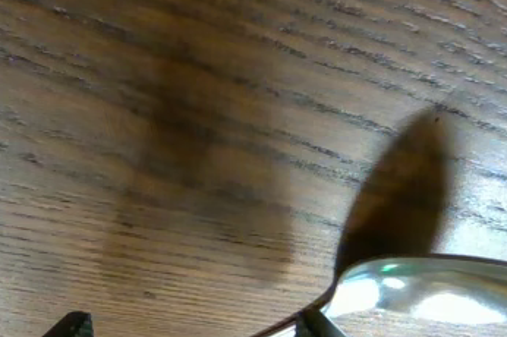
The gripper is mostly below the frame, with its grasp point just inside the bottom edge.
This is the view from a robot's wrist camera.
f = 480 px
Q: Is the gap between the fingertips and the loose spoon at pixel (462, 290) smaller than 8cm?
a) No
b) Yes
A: b
